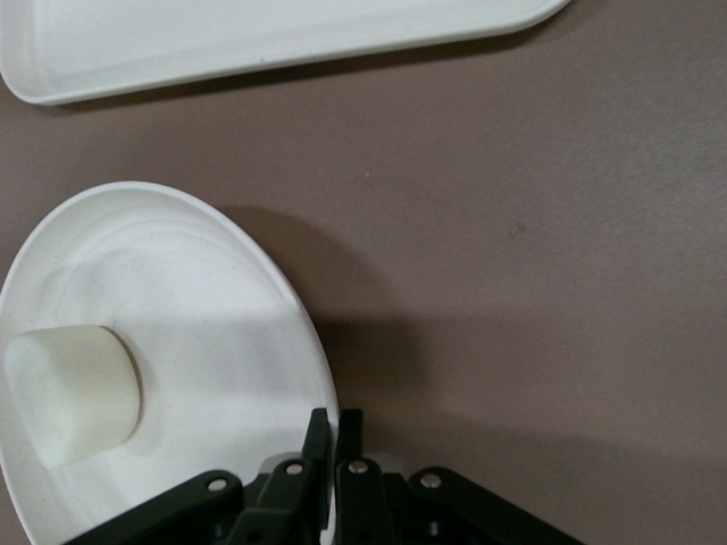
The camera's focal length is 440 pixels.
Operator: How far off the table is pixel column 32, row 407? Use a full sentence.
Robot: Relative to the table, the height of pixel column 32, row 407 is 4 centimeters.
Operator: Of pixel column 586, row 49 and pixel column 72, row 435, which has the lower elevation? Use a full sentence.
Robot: The one that's lower is pixel column 586, row 49.
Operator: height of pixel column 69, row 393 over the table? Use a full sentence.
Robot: Pixel column 69, row 393 is 3 centimeters above the table.
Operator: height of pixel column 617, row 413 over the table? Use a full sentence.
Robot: Pixel column 617, row 413 is 0 centimeters above the table.
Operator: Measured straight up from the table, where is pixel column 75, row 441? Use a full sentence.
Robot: Relative to the table, the height of pixel column 75, row 441 is 3 centimeters.
